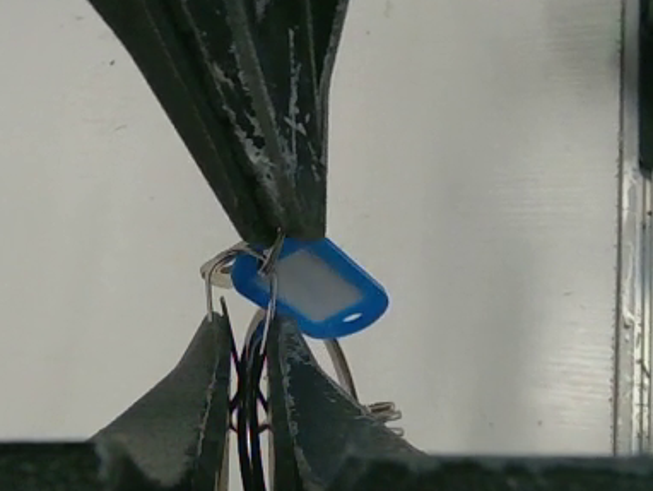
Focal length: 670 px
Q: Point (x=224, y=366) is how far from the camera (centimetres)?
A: around 10.8 cm
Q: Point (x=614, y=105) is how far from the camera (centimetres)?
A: around 46.8 cm
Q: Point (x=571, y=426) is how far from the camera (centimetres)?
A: around 42.6 cm
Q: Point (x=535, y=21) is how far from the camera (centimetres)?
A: around 50.1 cm
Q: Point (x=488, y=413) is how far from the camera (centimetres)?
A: around 44.4 cm
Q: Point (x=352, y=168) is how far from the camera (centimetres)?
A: around 52.0 cm
